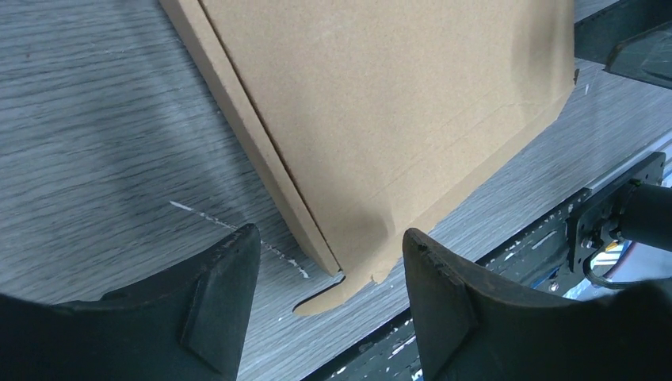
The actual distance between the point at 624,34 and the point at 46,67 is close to 29.4 cm.
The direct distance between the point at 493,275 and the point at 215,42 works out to 10.7 cm.
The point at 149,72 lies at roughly 12.3 cm from the camera.
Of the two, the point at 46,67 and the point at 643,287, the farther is the point at 46,67.
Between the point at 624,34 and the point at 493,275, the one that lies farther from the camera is the point at 624,34.
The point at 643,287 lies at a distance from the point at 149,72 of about 14.3 cm.
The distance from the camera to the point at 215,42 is 10.7 cm.
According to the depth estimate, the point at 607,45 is 21.3 cm from the camera.
